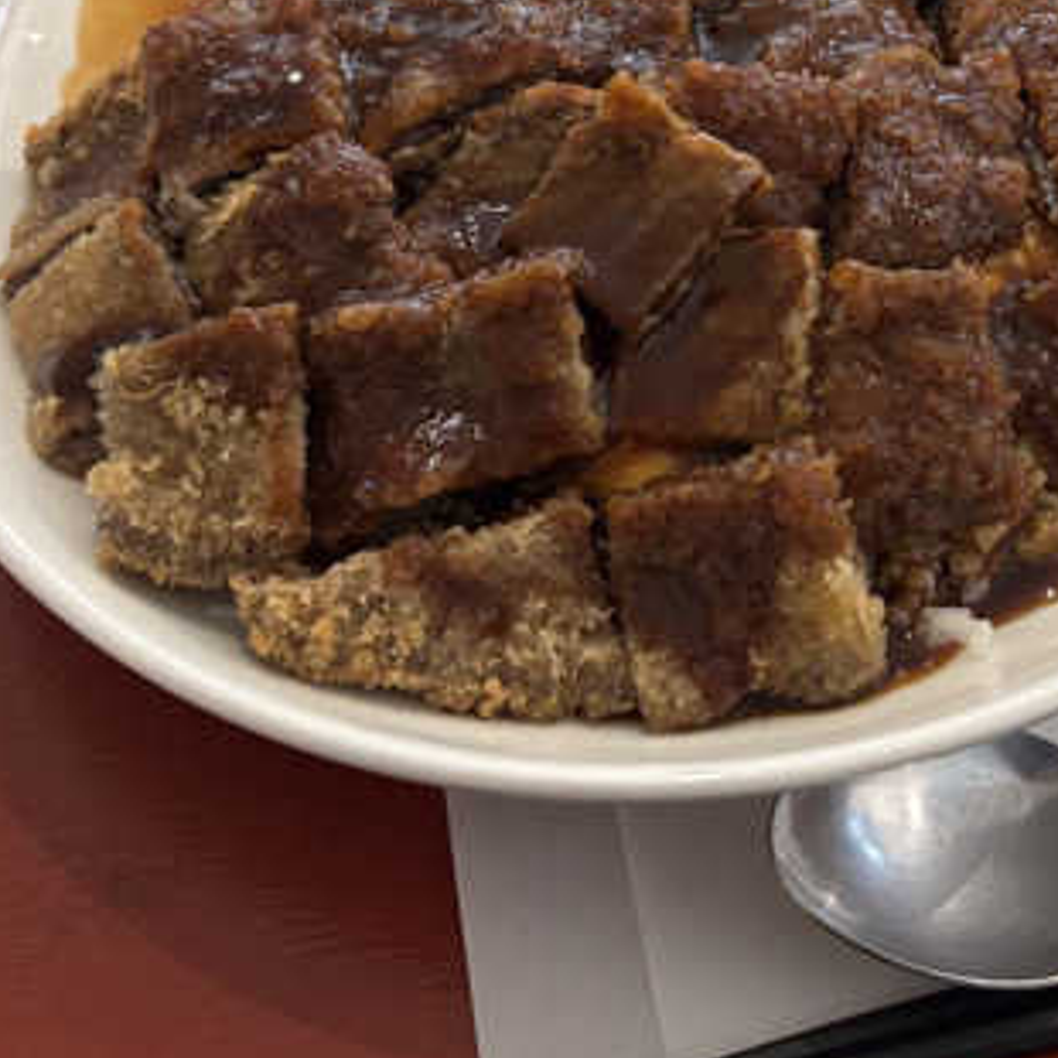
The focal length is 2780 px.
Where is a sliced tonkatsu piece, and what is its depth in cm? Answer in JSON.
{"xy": [455, 619], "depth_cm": 40.1}
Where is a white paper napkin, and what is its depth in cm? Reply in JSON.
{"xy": [755, 967], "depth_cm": 39.0}
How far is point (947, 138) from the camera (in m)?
0.452
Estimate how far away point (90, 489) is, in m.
0.415
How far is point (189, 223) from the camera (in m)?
0.441
